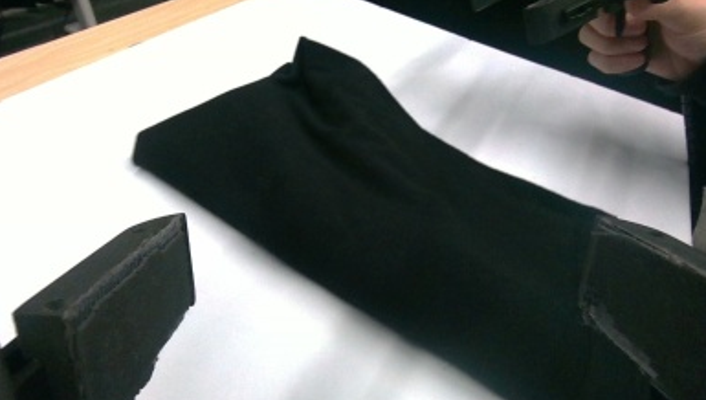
farther from camera: the surface at (x=567, y=103) or the surface at (x=72, y=206)?

surface at (x=567, y=103)

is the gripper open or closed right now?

it's open, with its jaws spread wide apart.

From the camera's point of view, how much farther is the surface at (x=580, y=127) than the cloth at (x=356, y=202)? [inches]

4.3

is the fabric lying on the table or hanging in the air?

lying on the table

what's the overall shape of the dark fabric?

a long, wide strip

